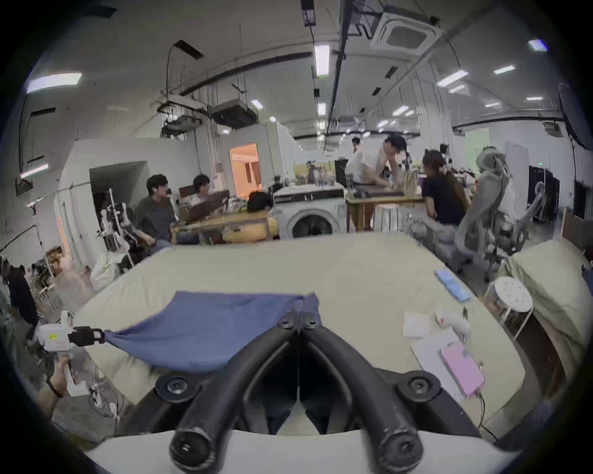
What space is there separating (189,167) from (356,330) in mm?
6605

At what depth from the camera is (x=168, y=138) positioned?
4.052 meters

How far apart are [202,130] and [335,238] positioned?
6443mm

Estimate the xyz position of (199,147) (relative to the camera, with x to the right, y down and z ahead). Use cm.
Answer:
(-342.3, -318.5, 511.7)

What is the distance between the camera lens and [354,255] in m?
0.848

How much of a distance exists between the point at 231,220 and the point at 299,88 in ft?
25.980

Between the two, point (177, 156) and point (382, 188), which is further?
point (177, 156)

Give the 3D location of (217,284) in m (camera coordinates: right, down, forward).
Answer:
(-0.363, 0.216, 0.740)

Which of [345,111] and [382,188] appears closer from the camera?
[382,188]

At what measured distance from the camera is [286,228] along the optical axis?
1504 mm

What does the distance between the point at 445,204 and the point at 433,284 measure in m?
0.842

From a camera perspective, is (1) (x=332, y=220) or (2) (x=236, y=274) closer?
(2) (x=236, y=274)

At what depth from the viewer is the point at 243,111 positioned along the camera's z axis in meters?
4.338

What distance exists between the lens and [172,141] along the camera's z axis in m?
4.232

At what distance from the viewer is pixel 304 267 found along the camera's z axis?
2.661ft

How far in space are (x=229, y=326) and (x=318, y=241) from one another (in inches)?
29.16

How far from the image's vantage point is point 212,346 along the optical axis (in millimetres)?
409

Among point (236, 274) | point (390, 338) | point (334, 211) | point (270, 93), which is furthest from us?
point (270, 93)

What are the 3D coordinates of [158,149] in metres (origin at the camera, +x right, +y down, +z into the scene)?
(-4.126, -2.630, 3.758)

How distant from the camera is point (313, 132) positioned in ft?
23.614

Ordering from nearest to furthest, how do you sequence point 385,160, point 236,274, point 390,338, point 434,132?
point 390,338 < point 236,274 < point 385,160 < point 434,132

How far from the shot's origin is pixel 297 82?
540.3cm

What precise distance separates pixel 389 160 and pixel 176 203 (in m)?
5.568
